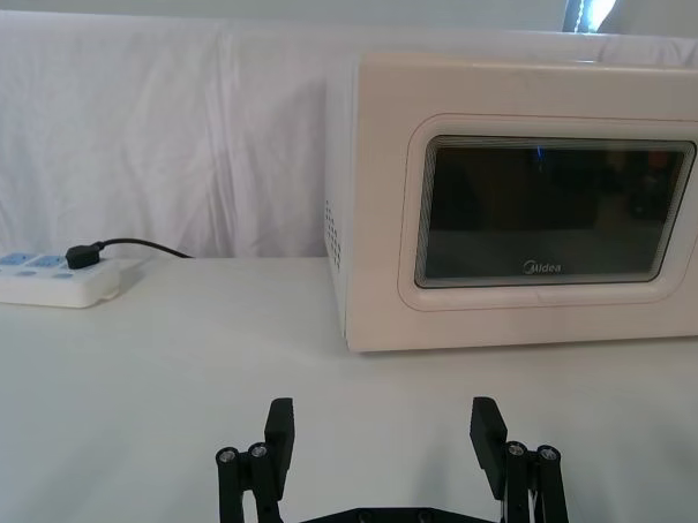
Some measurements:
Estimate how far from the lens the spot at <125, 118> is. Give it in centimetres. 61.4 centimetres
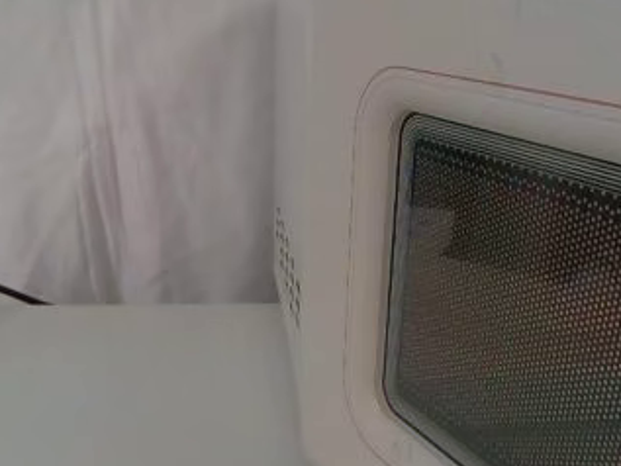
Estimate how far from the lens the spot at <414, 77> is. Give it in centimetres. 27.1 centimetres
